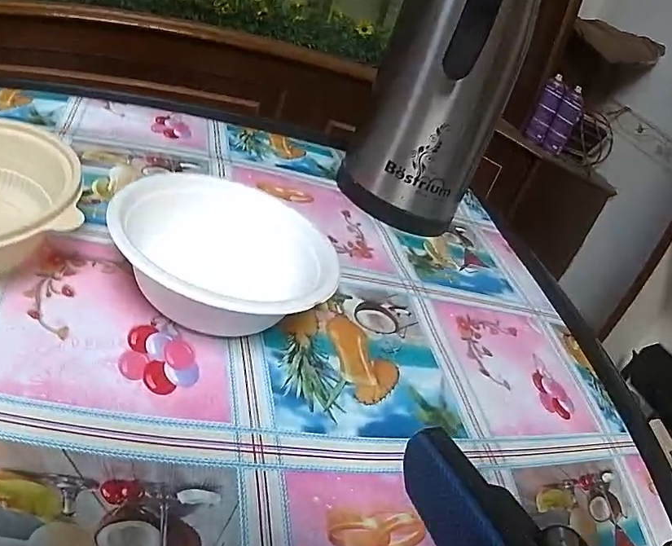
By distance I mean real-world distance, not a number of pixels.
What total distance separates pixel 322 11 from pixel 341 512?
1.233 m

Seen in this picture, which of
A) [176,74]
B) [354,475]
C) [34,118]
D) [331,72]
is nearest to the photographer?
[354,475]

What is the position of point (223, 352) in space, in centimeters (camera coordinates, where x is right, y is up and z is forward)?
(-5.8, -4.2, 25.7)

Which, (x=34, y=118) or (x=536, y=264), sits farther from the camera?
(x=536, y=264)

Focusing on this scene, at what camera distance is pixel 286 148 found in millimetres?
521

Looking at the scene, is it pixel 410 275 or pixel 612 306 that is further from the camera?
pixel 612 306

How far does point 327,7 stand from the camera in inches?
46.26

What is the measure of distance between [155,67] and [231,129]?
27.07 inches

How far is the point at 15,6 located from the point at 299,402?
1.100 metres

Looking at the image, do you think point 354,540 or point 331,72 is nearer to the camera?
point 354,540

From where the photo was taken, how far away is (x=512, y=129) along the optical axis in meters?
1.421

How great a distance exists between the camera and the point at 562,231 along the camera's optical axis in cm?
152.8

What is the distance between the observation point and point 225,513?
18.6 cm

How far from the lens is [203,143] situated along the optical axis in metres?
0.460

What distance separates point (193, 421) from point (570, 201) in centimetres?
151.5

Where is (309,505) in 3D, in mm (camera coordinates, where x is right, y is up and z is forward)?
(-7, -102, 206)

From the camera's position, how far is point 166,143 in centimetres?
43.2

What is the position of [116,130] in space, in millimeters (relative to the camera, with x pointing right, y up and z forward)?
(-196, 134, 419)

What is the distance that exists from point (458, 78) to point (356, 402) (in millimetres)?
264

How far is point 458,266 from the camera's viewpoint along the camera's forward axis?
46.0 cm

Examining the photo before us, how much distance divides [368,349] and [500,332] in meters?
0.142

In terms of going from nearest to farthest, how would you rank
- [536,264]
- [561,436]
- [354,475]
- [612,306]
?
[354,475]
[561,436]
[536,264]
[612,306]

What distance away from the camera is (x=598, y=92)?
1.452 meters
